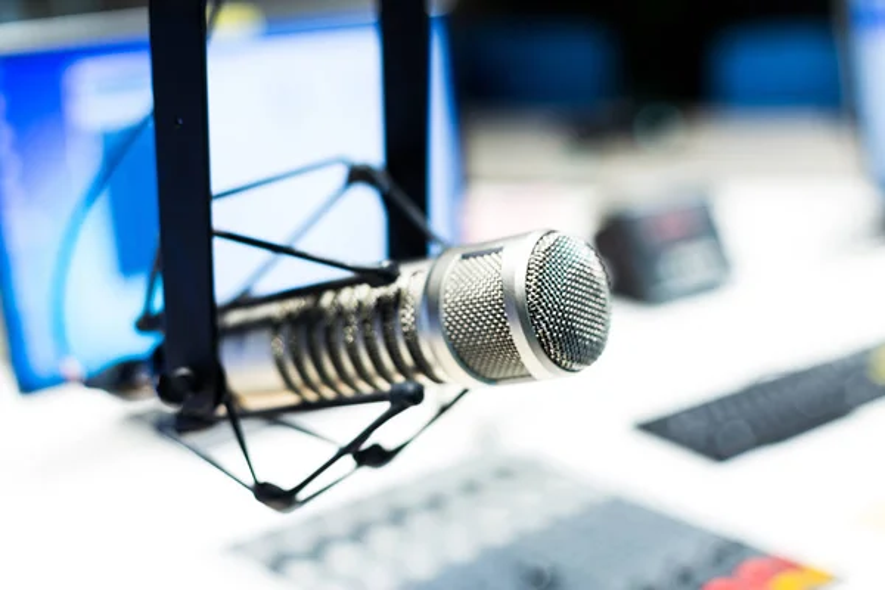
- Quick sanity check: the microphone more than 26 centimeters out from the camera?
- yes
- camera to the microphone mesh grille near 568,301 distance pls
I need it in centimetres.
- 57.2 centimeters
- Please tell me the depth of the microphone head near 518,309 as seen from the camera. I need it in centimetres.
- 56.4 centimeters
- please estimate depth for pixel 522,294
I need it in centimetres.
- 56.4 centimeters
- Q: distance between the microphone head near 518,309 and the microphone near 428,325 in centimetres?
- 4.3 centimeters
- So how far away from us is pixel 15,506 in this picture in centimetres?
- 77.2 centimeters
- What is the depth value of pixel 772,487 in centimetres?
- 77.3 centimeters
